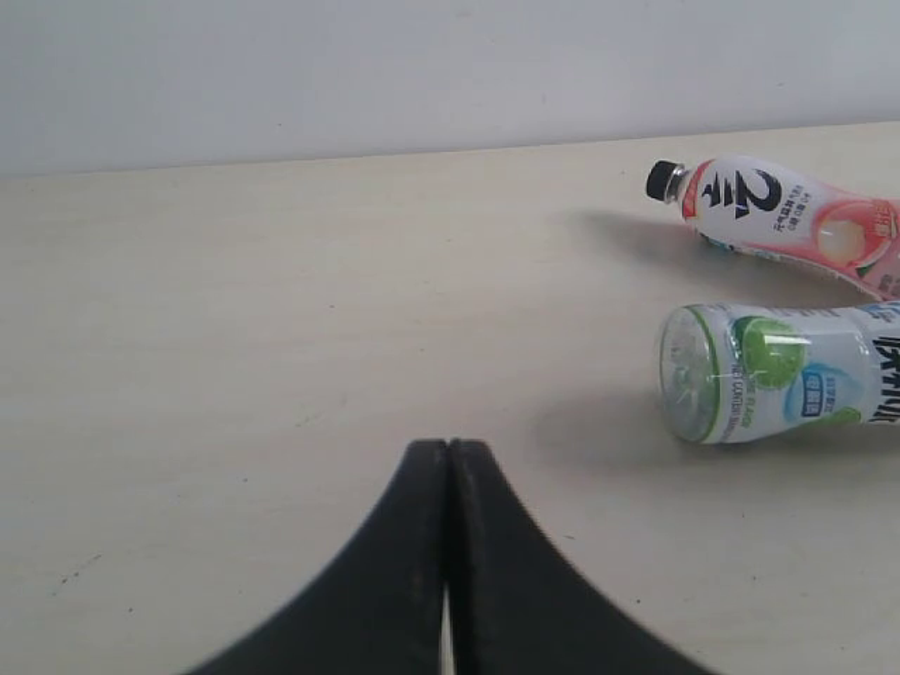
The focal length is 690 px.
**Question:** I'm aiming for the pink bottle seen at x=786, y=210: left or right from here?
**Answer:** right

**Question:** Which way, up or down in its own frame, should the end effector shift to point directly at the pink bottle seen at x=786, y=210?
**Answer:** down

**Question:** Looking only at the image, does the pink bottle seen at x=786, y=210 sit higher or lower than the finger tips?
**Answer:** higher

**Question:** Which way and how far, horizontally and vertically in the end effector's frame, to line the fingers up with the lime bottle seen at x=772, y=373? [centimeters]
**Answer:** right: 14.5 centimeters / down: 6.7 centimeters

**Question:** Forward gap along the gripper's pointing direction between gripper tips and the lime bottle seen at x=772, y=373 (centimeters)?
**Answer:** about 18.3 centimeters

